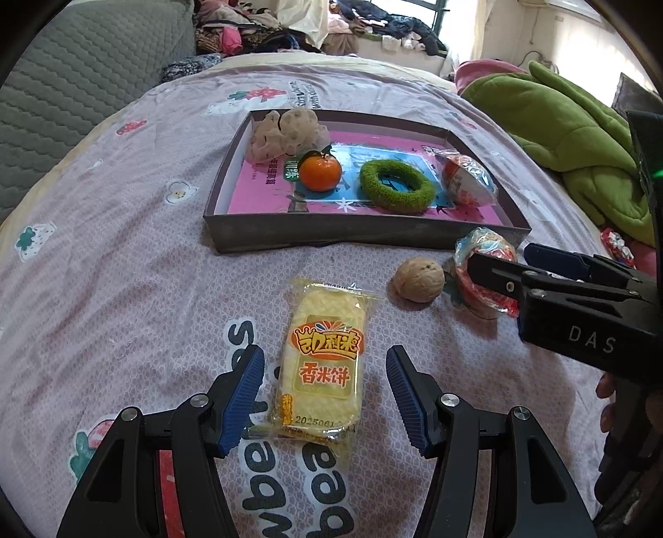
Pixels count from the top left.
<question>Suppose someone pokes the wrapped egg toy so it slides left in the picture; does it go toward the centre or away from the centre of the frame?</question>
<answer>Toward the centre.</answer>
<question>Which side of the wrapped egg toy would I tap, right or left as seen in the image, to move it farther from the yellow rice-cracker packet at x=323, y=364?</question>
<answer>Left.</answer>
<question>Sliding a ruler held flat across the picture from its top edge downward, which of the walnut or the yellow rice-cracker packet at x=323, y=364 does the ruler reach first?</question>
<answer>The walnut.</answer>
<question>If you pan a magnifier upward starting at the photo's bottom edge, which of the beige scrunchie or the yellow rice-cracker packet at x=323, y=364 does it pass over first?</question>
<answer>The yellow rice-cracker packet.</answer>
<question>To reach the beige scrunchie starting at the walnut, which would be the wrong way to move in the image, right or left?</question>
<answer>Right.</answer>
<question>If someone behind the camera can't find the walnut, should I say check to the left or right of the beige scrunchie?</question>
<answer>Right.</answer>
